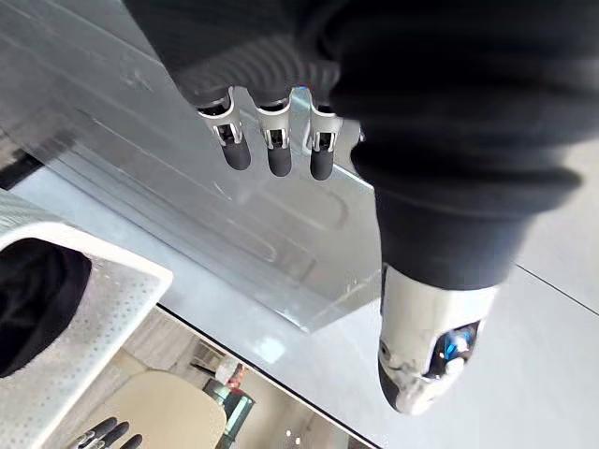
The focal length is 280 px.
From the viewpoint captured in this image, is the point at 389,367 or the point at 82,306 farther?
the point at 82,306

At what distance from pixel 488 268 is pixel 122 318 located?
457 mm

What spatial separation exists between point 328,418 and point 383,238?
651 millimetres

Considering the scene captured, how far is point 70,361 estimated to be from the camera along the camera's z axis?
0.372m

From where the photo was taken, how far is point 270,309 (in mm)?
639

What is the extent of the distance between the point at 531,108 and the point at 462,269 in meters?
0.039

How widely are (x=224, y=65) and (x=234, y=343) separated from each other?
0.614 meters

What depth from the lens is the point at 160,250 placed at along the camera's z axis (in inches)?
25.10

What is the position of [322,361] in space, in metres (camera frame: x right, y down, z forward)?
(0.033, 0.283, 0.626)

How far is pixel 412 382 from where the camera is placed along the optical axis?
9.6 centimetres

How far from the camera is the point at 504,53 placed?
1.48 inches

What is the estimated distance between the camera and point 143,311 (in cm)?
40.2

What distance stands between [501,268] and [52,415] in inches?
20.49

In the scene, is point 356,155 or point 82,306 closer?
point 356,155

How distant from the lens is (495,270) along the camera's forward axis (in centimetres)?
7.0

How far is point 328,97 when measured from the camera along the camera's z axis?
71 mm

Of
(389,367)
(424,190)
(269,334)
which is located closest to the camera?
(424,190)

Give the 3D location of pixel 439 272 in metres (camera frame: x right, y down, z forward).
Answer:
(0.033, 0.010, 0.071)

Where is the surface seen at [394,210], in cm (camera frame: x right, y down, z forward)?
(2.1, -0.6, 6.7)

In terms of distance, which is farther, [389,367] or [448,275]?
[389,367]

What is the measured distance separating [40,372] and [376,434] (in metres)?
0.606

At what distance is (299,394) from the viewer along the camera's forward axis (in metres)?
0.594

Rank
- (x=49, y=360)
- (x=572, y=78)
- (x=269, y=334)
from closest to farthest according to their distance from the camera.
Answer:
(x=572, y=78) < (x=49, y=360) < (x=269, y=334)
